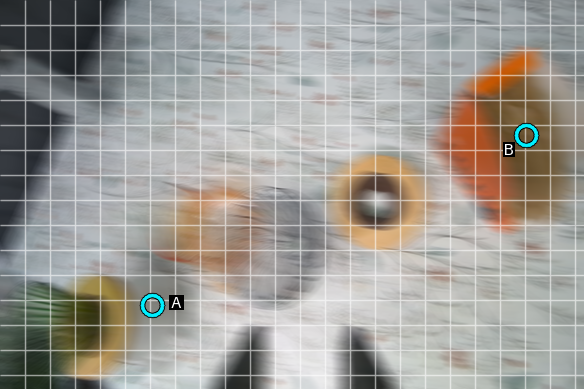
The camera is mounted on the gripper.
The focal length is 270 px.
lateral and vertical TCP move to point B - right 169 millimeters; up 28 millimeters
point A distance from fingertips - 318 millimeters
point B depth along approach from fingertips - 134 millimeters
